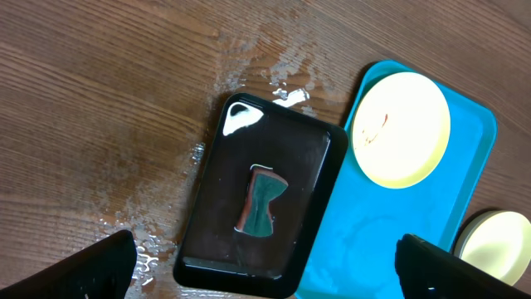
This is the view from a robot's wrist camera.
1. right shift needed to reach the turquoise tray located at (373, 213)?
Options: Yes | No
Yes
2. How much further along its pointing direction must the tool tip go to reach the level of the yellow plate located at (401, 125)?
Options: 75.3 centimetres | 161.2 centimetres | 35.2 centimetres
35.2 centimetres
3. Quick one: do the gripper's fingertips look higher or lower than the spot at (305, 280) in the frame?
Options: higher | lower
higher
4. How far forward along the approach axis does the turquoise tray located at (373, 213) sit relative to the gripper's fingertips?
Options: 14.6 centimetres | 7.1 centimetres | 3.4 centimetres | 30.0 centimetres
30.0 centimetres
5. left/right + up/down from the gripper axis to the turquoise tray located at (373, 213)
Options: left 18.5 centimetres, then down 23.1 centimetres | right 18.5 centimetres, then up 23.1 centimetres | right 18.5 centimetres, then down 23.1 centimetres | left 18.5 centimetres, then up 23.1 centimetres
right 18.5 centimetres, then down 23.1 centimetres
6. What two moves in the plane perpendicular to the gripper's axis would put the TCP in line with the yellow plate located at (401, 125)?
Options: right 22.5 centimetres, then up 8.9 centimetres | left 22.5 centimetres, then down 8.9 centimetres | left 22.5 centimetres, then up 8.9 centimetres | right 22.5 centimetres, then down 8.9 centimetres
right 22.5 centimetres, then down 8.9 centimetres
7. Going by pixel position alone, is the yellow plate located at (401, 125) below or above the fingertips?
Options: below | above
above
